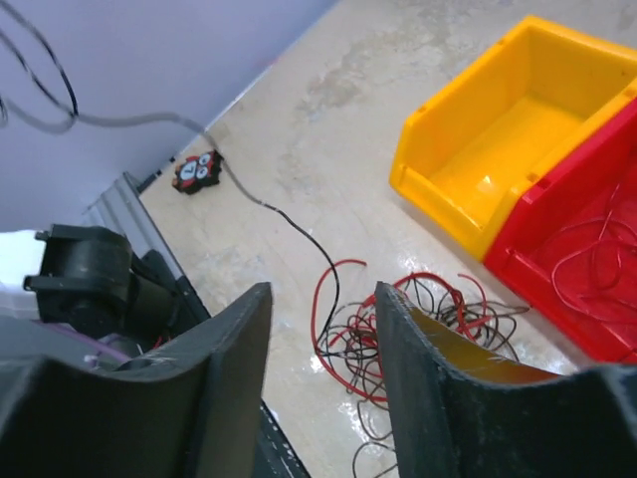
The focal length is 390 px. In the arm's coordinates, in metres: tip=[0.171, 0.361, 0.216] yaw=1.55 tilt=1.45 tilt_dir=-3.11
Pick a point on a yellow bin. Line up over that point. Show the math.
Yellow bin: pixel (549, 84)
Going straight down, the gripper lands at: (431, 392)
Offset right in the image: about 0.151 m
Offset up in the image: about 0.248 m
Image right, in the arm's axes = (cos(yaw), sin(yaw)) = (cos(1.55), sin(1.55)) = (0.021, 1.000)
Image up, in the arm's axes = (-sin(yaw), cos(yaw)) = (-1.000, 0.021)
Move = offset right * image right + offset up * image up = 0.151 * (0.021, 1.000) + 0.248 * (-1.000, 0.021) = (-0.245, 0.156) m
New position = tip + move = (0.171, 0.361) + (-0.245, 0.156) = (-0.074, 0.517) m
Length of the move = sqrt((-0.245)^2 + 0.156^2) = 0.290 m
Lined up already (within 0.02 m)? 0.290 >= 0.02, so no
